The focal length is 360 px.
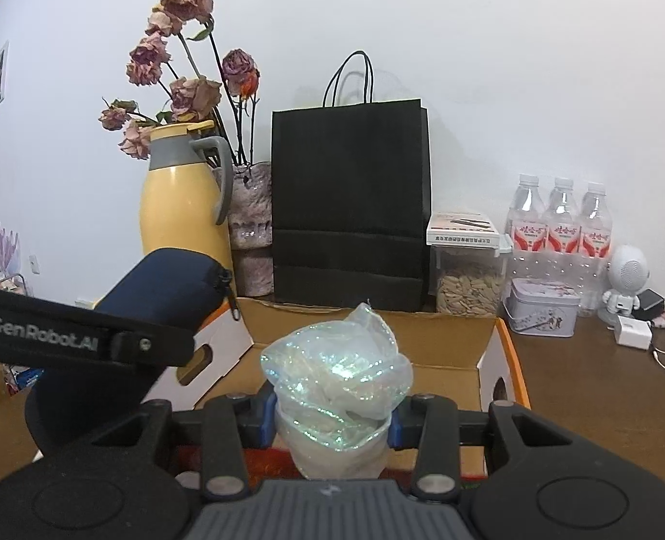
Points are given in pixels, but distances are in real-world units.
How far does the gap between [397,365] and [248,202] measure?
1.708 ft

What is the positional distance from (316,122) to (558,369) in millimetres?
488

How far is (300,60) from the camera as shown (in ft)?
1.95

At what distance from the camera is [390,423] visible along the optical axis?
101 mm

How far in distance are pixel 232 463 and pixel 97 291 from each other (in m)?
1.24

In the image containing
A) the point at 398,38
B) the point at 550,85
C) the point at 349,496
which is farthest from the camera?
the point at 398,38

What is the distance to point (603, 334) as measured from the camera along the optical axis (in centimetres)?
43.6

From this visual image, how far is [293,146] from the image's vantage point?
0.55m

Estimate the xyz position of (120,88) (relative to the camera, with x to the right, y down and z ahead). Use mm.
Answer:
(-569, -501, 761)

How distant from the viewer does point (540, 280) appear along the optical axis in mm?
502

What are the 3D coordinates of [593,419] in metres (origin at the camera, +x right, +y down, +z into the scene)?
(0.270, 0.149, 0.275)

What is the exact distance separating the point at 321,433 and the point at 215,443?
0.138 feet

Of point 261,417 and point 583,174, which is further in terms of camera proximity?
point 583,174

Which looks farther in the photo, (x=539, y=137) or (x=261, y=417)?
(x=539, y=137)

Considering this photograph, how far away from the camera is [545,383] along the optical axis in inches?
13.71

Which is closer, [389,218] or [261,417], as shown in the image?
[261,417]

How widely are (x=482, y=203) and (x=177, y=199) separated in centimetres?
47.7

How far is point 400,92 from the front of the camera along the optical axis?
0.56 metres

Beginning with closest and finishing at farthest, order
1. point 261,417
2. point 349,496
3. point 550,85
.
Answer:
point 349,496, point 261,417, point 550,85

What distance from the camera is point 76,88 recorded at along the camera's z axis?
81.8 centimetres

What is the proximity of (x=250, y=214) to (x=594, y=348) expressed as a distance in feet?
1.90

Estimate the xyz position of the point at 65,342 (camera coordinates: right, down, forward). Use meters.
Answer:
(-0.073, 0.019, 0.078)

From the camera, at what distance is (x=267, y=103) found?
64.4 centimetres
